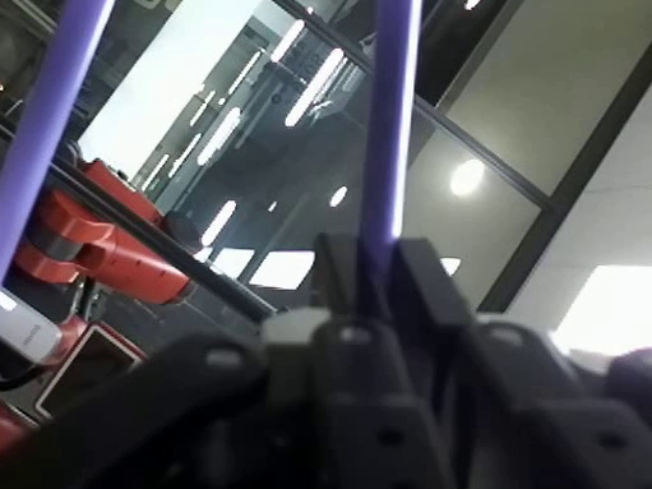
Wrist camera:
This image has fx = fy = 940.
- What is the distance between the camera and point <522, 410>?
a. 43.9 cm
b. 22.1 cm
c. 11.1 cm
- c
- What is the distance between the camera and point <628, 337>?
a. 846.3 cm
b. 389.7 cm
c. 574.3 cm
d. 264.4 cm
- d
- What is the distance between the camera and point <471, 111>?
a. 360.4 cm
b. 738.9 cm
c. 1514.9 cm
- a
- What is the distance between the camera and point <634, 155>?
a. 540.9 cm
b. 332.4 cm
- b
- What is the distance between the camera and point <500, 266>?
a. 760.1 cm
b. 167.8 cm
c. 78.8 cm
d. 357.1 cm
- d
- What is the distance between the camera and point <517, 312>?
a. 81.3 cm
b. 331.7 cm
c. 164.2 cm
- b
